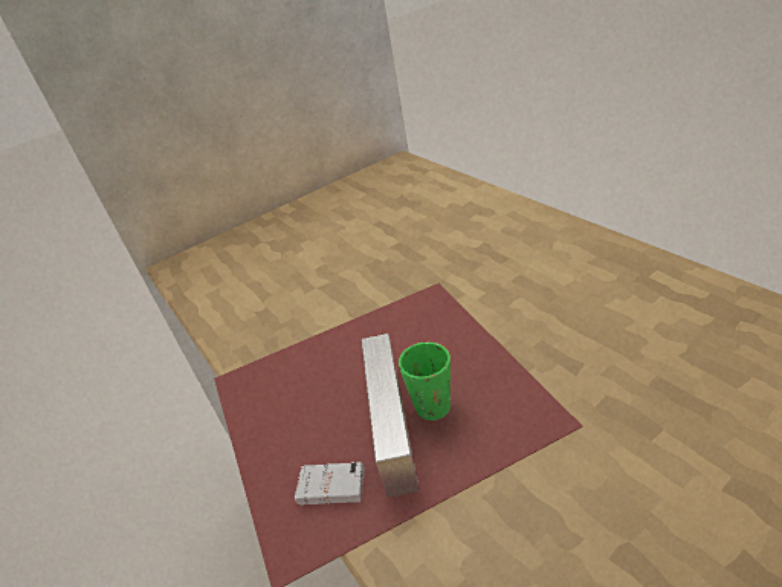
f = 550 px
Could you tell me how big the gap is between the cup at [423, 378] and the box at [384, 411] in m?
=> 0.006 metres
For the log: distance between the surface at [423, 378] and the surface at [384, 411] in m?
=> 0.047 metres
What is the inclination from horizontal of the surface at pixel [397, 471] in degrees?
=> 90 degrees
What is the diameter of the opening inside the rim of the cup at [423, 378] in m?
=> 0.044 metres
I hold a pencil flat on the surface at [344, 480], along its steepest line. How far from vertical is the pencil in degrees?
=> 90 degrees
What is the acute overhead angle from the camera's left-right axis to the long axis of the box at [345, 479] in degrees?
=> 3 degrees
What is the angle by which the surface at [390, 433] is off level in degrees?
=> 0 degrees
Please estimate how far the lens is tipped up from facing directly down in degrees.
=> 54 degrees
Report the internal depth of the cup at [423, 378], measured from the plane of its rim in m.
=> 0.059 metres
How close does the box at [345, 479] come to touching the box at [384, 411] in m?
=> 0.017 metres
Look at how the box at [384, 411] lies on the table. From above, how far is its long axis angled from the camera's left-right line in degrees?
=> 83 degrees
